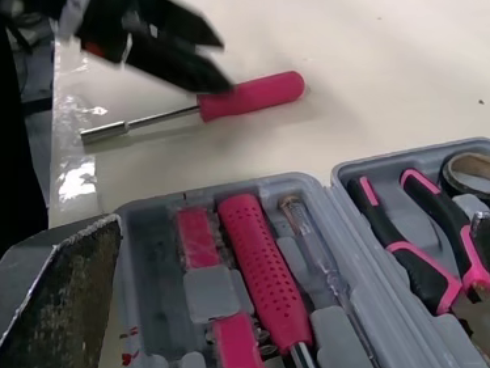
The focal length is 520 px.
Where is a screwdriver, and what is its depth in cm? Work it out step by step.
Location: (279, 88)
Opposite edges: (81, 138), (305, 82)
Size in the image = √((305 − 81)² + (138 − 82)²) = 231 px
Physical size ≈ 17.2 cm
Depth = focal length × physical size / size in the image = 520 × 17.2 / 231 = 38.7 cm
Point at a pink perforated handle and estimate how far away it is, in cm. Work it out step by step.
Location: (273, 291)
Opposite edges: (245, 281), (285, 264)
Size in the image = √((285 − 245)² + (281 − 264)²) = 43 px
Physical size ≈ 2.1 cm
Depth = focal length × physical size / size in the image = 520 × 2.1 / 43 = 25.4 cm
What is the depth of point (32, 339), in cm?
6.3
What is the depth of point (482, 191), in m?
0.295
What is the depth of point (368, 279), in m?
0.240
